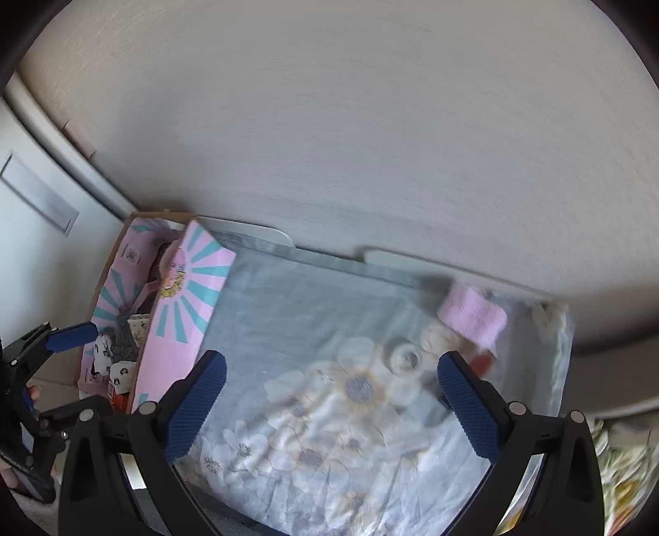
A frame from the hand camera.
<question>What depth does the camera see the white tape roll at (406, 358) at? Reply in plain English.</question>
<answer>The depth of the white tape roll at (406, 358) is 267 millimetres.</answer>
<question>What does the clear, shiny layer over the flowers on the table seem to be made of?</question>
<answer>Clear plastic</answer>
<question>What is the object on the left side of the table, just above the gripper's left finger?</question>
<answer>It is an open box with a pink and teal sunburst pattern.</answer>
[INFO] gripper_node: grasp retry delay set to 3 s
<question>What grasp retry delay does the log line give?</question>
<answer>3 s</answer>
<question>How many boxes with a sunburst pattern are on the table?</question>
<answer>There is one box with a sunburst pattern.</answer>
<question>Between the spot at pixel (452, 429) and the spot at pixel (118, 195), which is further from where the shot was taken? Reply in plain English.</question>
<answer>Of the pair the spot at pixel (118, 195) and the spot at pixel (452, 429), the one farther out is the spot at pixel (118, 195).</answer>
